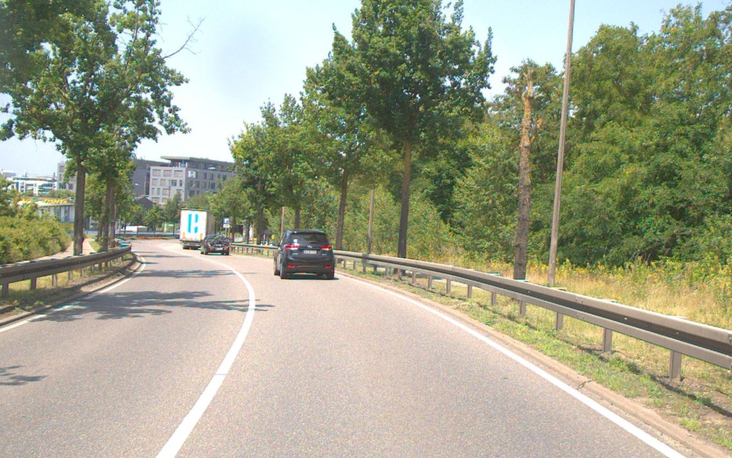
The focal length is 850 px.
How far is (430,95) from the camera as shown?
100 ft

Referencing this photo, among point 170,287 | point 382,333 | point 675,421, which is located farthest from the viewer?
point 170,287

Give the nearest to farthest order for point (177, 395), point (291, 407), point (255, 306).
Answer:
point (291, 407) → point (177, 395) → point (255, 306)

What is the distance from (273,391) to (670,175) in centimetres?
2939

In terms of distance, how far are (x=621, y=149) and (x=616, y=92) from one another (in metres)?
3.43

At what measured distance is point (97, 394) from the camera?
27.0ft

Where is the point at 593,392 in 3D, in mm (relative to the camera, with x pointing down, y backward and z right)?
(1550, -8349, 2257)

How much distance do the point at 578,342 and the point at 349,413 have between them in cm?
511

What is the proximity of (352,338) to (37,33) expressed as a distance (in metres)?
7.92

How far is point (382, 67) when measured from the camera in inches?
1047

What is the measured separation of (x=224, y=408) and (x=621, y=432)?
342 centimetres

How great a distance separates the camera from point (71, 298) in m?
18.4

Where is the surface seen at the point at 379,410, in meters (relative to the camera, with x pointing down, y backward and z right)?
(1.51, -7.41, 0.12)

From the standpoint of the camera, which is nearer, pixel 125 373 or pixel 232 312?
pixel 125 373

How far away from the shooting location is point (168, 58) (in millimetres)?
27653

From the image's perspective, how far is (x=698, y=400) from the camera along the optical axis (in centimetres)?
761

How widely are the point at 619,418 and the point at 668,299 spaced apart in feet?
39.8

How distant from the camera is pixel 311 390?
849 cm

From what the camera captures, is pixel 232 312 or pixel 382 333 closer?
pixel 382 333

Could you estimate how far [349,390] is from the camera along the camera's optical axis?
841 centimetres

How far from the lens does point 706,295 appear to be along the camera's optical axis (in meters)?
18.3

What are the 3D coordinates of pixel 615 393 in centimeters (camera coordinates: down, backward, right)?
(150, -805, 239)

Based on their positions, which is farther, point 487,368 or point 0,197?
point 0,197
